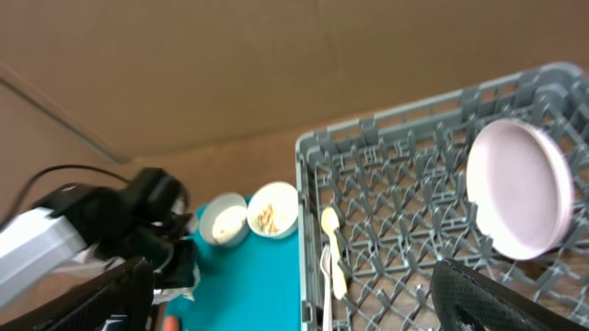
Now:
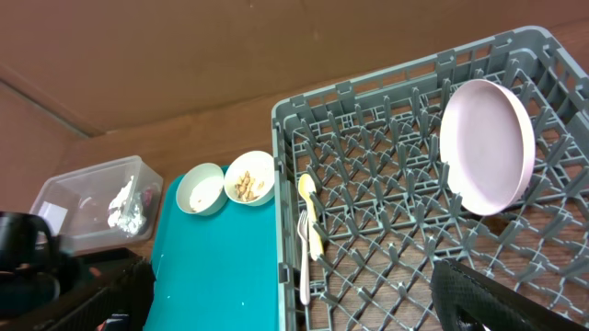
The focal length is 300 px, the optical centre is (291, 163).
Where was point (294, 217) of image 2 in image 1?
[317, 252]
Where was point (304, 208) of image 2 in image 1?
[326, 242]
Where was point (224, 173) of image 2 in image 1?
[247, 204]
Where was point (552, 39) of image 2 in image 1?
[583, 76]
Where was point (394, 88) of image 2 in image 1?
[418, 124]
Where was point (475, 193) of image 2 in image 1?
[508, 235]
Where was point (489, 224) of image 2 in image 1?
[523, 268]
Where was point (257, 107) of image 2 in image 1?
[281, 138]
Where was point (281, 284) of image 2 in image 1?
[304, 323]
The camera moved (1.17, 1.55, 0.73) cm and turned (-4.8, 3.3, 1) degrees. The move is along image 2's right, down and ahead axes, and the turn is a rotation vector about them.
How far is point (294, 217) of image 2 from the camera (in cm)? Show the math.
In image 1: (317, 252)
Lens distortion: small
With the camera's turn undone = (317, 252) rotated by (4.8, -3.3, -1) degrees = (301, 225)
Shift in y = 225 - 217 = 8 px, too small to triangulate
Depth by eye ≈ 54.0 cm
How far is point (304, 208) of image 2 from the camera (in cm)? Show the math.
In image 1: (326, 242)
Lens distortion: small
With the camera's turn undone = (326, 242) rotated by (4.8, -3.3, -1) degrees = (309, 215)
Shift in y = 215 - 208 = 7 px, too small to triangulate
Depth by eye ≈ 56.4 cm
